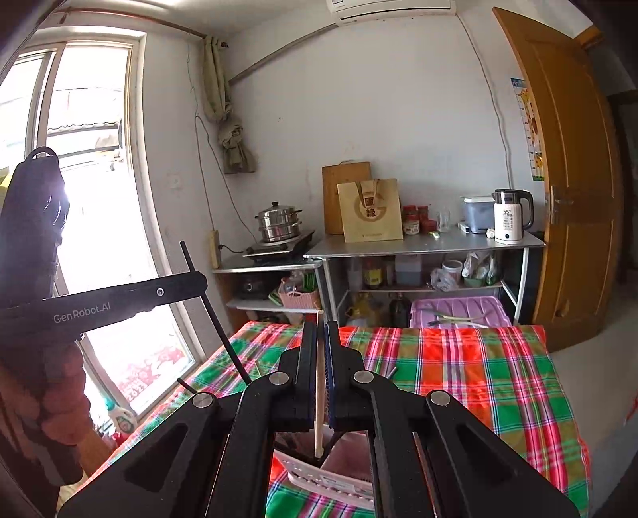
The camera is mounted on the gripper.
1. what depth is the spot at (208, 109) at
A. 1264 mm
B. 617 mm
A.
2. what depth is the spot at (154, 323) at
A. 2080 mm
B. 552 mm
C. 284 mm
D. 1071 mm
A.
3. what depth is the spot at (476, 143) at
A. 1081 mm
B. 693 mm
A.
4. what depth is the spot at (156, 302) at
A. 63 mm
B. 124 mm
B.
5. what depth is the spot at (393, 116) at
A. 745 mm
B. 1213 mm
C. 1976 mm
B.
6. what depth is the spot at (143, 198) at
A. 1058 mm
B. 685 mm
A.
